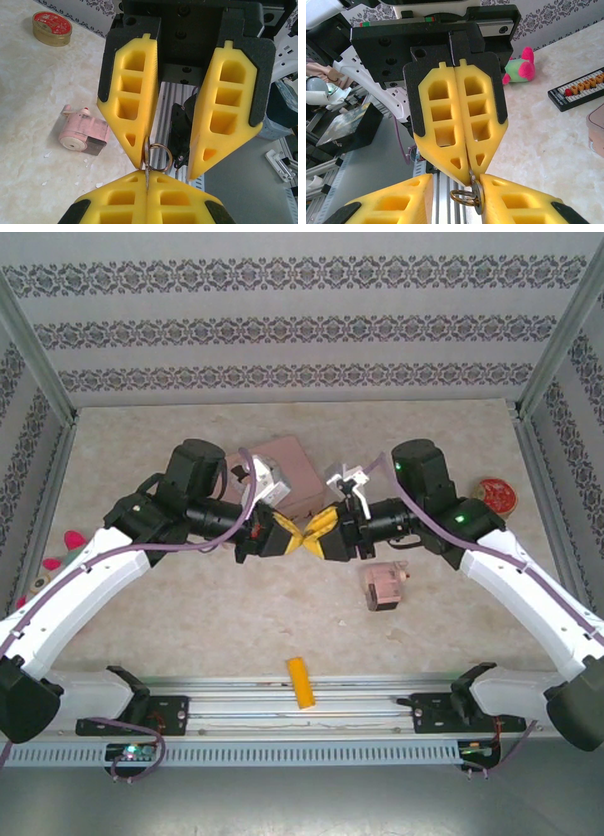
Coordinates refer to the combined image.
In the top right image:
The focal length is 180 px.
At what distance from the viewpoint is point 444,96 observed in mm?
101

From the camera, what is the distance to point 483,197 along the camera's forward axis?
0.080 metres

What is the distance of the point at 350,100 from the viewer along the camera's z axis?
1232 millimetres

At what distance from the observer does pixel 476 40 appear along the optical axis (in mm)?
101

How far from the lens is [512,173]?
0.392 metres

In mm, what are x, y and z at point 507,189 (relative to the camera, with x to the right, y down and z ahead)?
(21, 31, 73)

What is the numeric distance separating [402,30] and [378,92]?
34.4cm

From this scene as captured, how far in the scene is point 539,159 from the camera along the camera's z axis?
38.4 cm

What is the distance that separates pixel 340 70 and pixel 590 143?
20.30 inches

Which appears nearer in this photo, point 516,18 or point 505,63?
point 516,18

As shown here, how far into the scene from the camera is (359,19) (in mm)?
595

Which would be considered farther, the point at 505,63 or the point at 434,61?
the point at 505,63

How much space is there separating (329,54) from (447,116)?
1.213 feet

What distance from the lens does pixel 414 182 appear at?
0.080 m

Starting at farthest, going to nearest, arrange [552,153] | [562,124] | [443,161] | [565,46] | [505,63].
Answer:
[565,46]
[562,124]
[552,153]
[505,63]
[443,161]

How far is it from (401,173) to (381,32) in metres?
0.518

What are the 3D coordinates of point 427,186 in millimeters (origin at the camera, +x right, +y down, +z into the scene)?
(-12, 32, 77)
